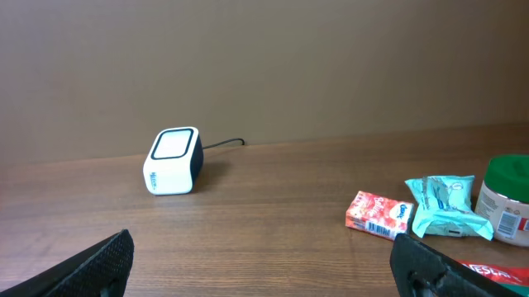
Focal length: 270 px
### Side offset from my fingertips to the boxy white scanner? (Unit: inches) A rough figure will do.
left: 6

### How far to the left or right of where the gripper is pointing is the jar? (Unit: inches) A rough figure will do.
right: 10

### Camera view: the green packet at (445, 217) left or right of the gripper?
right

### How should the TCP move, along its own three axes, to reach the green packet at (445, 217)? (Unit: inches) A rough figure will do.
right: 8, down: 5, forward: 7

